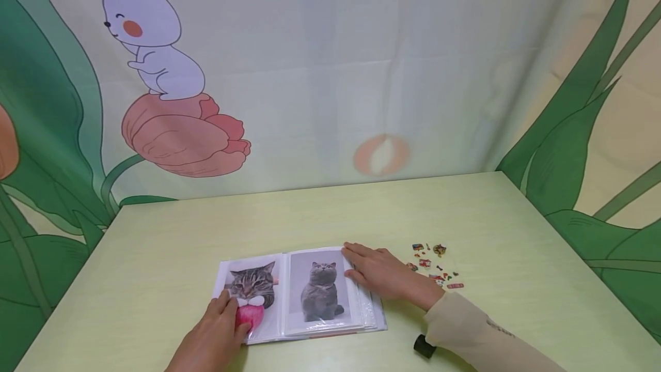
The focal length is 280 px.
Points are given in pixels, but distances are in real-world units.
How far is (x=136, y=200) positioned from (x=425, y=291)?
27.80 inches

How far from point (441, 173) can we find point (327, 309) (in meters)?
0.49

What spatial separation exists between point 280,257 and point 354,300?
0.17 metres

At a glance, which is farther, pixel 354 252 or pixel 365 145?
pixel 365 145

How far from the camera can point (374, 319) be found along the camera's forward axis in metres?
0.46

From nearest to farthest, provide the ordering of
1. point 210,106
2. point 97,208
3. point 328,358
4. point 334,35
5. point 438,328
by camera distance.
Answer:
point 438,328, point 328,358, point 334,35, point 210,106, point 97,208

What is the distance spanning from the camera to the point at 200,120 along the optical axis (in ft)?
1.76

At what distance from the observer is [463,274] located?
53.2 cm

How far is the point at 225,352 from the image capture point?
36.4 centimetres

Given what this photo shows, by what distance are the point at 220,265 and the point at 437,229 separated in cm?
46.8

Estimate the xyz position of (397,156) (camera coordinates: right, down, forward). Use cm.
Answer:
(14.9, -7.8, 69.0)

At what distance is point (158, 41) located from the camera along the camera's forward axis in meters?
0.43

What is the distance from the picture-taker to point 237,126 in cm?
56.0

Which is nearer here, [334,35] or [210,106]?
[334,35]

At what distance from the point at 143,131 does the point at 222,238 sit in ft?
0.94

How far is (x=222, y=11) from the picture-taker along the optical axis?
0.41 m

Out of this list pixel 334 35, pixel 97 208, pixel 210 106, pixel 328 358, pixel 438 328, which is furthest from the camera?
pixel 97 208

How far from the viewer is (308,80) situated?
52.0 centimetres

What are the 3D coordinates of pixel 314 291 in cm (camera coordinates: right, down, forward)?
(-4.1, 20.9, 48.8)

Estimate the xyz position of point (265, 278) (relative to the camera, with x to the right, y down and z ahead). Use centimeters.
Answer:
(-13.5, 19.7, 51.8)

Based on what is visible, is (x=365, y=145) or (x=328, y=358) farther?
(x=365, y=145)

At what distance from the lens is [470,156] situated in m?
0.72

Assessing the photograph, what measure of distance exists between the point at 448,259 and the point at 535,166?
1.047 feet
